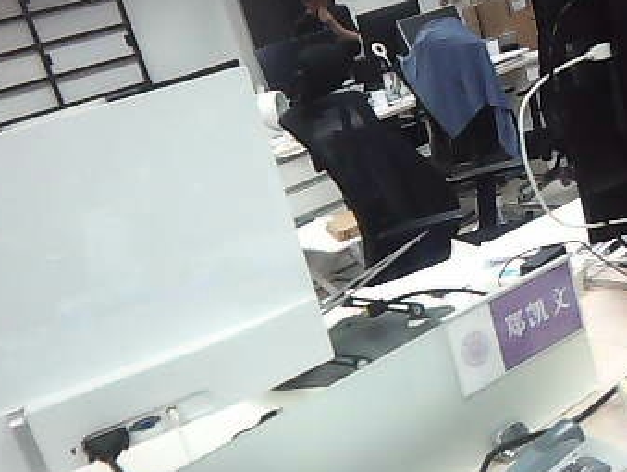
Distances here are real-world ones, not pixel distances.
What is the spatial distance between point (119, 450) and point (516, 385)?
40.4cm

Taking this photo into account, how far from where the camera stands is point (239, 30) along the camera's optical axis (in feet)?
23.632

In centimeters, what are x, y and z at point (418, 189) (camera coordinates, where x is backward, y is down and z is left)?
(-246.9, -13.7, -31.1)

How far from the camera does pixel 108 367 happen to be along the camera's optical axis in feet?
2.701

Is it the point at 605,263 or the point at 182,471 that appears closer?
the point at 182,471

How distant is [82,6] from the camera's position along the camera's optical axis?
720.5cm

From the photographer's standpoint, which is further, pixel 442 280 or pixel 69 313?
pixel 442 280

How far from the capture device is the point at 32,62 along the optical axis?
7200 mm

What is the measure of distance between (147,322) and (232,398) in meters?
0.117

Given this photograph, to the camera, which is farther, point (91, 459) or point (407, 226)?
point (407, 226)

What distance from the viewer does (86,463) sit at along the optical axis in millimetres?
800

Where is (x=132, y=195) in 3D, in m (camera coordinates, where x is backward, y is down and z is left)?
(-0.813, -0.038, 0.171)

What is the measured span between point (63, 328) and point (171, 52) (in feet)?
22.169

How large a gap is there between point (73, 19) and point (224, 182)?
687.6 centimetres

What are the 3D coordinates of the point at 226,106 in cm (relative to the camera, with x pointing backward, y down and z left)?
(-83.3, -12.5, 8.4)

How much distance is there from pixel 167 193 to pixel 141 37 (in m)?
6.778

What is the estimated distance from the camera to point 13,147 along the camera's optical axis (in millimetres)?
780

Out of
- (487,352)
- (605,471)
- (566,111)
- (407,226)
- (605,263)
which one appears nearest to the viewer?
(605,471)

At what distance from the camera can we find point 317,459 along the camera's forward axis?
0.756 m

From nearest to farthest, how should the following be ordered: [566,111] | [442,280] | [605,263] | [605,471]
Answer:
[605,471] → [566,111] → [605,263] → [442,280]

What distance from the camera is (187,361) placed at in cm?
83.9

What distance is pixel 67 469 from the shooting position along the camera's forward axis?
0.811 m

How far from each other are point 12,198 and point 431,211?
174.4cm
